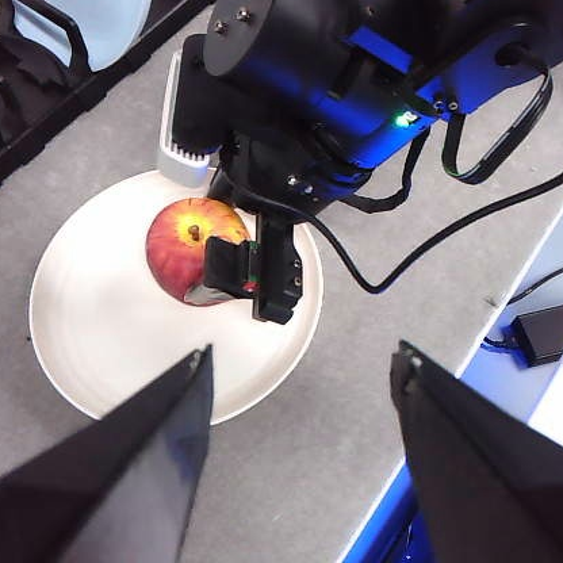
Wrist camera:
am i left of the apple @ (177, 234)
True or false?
false
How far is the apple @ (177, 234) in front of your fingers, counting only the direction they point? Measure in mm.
201 mm more.
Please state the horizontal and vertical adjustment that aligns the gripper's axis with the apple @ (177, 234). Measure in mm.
Move the gripper 69 mm to the left and 44 mm down.
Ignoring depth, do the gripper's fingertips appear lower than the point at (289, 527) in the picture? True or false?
False.
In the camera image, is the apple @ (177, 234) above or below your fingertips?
In the camera image, the apple @ (177, 234) is above the fingertips.
